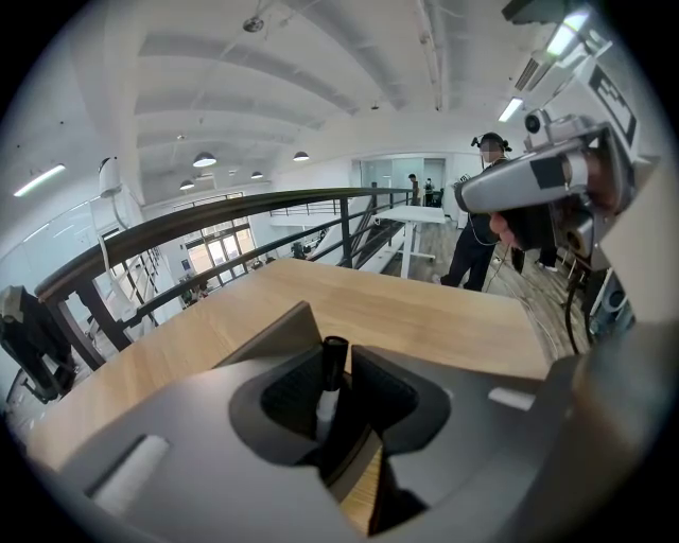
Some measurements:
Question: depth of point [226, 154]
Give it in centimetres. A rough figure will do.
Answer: approximately 408 cm

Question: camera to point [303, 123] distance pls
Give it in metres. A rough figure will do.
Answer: approximately 3.77 m

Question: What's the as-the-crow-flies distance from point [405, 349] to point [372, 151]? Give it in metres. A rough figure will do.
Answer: approximately 5.51 m

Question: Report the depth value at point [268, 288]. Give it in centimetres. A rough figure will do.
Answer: approximately 41 cm

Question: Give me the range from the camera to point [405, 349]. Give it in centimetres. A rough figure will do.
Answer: approximately 22 cm

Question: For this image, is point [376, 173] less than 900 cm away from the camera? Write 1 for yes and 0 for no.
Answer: 1

